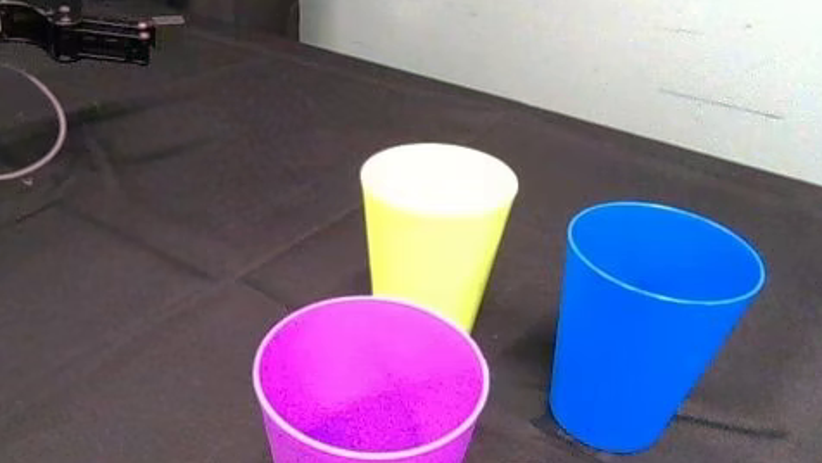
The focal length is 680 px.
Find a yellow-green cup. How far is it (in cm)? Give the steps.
Location: (434, 215)
Endpoints: (365, 205), (498, 249)
Size in pixels = sqrt((498 - 365)**2 + (249 - 205)**2) = 140 px
Actual size ~ 5.6 cm
Depth = focal length * actual size / size in pixels = 680 * 5.6 / 140 = 27.2 cm
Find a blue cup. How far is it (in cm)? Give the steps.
Location: (660, 249)
Endpoints: (644, 448), (671, 208)
Size in pixels = sqrt((671 - 644)**2 + (448 - 208)**2) = 242 px
Actual size ~ 9.2 cm
Depth = focal length * actual size / size in pixels = 680 * 9.2 / 242 = 25.9 cm
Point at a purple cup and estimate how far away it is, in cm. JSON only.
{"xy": [373, 384], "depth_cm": 22.6}
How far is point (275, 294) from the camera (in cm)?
34.8
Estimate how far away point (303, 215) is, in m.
0.414
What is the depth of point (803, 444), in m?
0.267
